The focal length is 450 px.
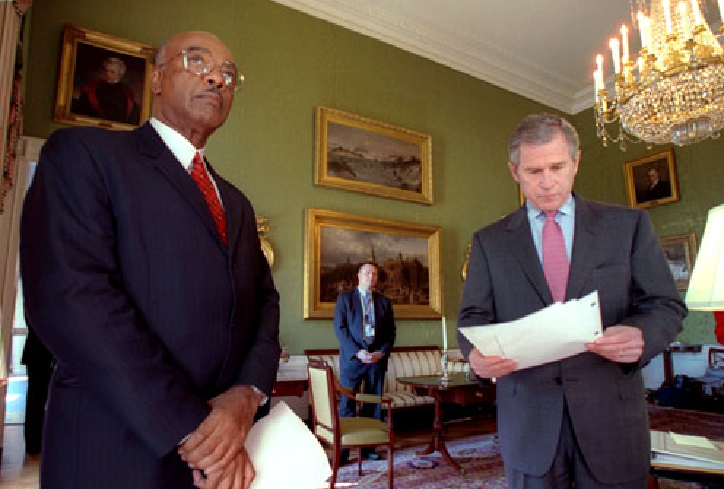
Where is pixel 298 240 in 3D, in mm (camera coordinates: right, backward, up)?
(-822, -5898, 51)

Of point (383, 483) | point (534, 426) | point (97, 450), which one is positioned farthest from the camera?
point (383, 483)

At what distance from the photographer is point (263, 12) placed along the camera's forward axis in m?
6.13

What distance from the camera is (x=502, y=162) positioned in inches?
315

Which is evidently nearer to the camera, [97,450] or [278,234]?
[97,450]

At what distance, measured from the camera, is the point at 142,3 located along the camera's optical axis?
5.38m

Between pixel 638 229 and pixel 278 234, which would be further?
pixel 278 234

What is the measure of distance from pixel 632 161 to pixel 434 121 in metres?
3.53

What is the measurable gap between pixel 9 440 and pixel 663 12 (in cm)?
866

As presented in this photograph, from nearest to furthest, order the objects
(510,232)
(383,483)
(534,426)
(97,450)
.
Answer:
(97,450), (534,426), (510,232), (383,483)

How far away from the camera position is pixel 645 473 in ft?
4.07

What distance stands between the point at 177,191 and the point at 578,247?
1.13 m

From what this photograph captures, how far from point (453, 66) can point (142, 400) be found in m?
7.95

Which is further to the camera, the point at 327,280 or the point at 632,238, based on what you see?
the point at 327,280

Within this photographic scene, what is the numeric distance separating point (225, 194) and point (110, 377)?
0.59 meters

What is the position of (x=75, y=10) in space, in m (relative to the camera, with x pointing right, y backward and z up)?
(-3.08, -5.02, 2.50)

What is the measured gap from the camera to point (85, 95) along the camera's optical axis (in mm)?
4936

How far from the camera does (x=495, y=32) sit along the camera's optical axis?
7.45 meters

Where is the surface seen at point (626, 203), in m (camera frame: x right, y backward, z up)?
(4.54, -7.74, 0.69)

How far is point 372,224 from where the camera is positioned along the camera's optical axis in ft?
21.0

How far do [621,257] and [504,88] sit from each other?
7839 mm

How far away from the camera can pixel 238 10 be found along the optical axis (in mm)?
5947

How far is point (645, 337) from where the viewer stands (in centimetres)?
117
